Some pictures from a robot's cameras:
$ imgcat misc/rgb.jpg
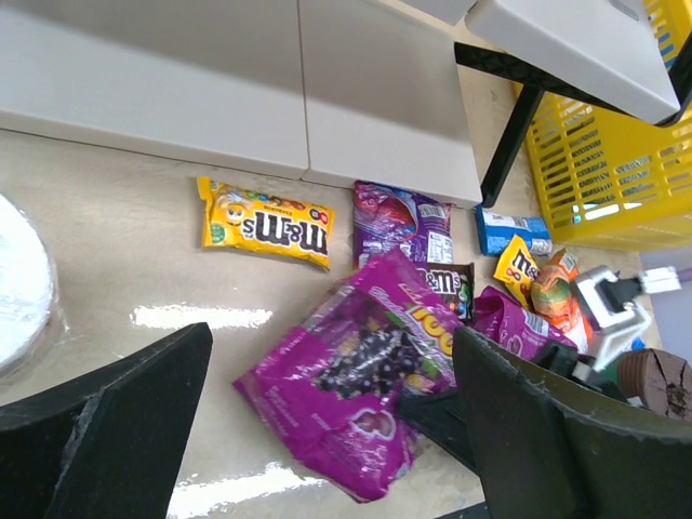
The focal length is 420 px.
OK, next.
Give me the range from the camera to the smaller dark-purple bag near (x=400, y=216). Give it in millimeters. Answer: 419
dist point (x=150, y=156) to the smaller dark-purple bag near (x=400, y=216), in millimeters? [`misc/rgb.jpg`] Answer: 229
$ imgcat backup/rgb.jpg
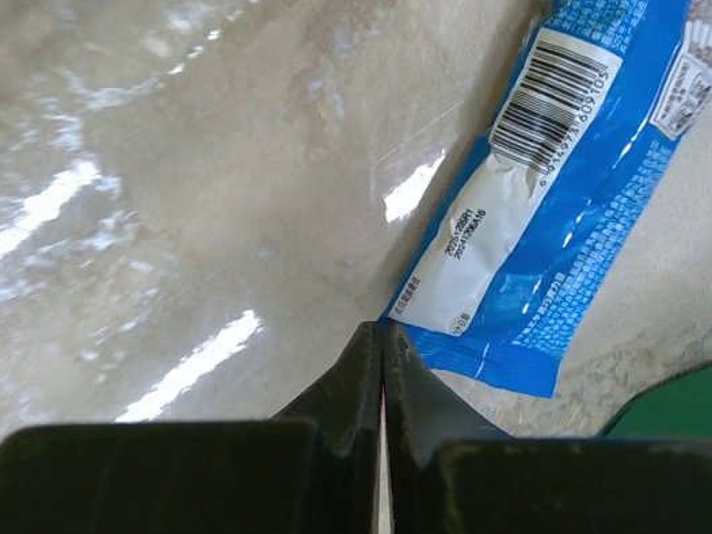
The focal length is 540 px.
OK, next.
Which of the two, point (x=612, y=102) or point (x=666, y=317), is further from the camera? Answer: point (x=666, y=317)
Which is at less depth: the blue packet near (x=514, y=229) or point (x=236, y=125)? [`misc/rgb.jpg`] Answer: point (x=236, y=125)
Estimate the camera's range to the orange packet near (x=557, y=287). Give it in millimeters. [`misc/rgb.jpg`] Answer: 501
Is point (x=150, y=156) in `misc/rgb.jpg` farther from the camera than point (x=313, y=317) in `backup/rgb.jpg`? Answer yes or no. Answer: yes
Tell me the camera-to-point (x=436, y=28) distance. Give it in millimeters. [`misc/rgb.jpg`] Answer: 542
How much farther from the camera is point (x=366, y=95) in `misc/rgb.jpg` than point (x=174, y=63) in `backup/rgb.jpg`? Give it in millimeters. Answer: 309
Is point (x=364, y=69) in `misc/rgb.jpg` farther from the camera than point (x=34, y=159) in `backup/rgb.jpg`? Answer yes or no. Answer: yes
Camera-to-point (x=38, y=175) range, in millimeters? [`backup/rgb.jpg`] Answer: 143
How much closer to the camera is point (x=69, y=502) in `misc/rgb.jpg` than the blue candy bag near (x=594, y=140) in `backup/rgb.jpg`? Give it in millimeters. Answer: 58
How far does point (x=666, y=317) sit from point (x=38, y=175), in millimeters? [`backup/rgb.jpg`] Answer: 196
